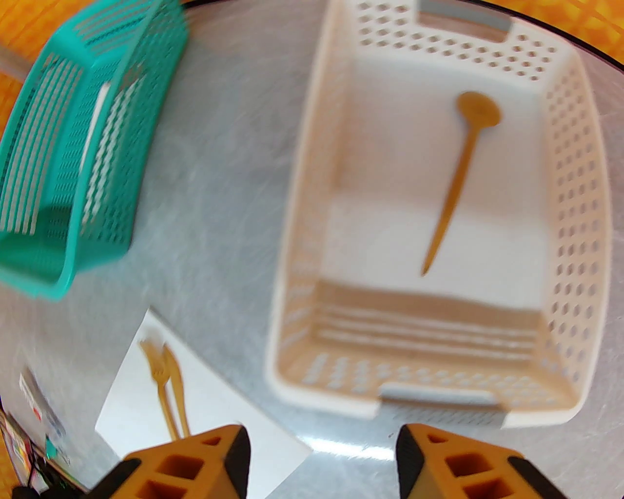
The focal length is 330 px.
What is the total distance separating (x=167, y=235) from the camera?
0.282m

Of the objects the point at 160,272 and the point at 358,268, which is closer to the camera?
the point at 358,268

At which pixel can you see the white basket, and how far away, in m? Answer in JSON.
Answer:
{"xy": [298, 219], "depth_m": 0.178}

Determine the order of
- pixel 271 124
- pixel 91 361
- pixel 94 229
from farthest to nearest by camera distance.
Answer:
pixel 91 361, pixel 271 124, pixel 94 229

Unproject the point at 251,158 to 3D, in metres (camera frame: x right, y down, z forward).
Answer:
(-0.056, -0.095, 0.271)

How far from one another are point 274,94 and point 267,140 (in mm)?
50

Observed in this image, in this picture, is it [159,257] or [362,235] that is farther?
[159,257]

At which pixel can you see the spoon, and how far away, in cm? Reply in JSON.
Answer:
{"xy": [462, 165], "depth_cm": 23.8}

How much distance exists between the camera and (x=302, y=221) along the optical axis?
0.185 meters

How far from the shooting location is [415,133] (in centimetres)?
24.6

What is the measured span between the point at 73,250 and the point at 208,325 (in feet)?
0.443

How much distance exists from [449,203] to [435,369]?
12.7cm

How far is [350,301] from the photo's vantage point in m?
0.250

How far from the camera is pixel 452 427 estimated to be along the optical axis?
23.4 centimetres

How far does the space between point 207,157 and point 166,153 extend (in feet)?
0.171

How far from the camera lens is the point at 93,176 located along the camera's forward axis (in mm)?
200

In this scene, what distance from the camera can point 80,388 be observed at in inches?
11.78

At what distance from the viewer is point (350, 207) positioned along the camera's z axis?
252 mm

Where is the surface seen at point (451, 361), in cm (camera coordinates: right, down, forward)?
(10.8, 7.5, 23.6)
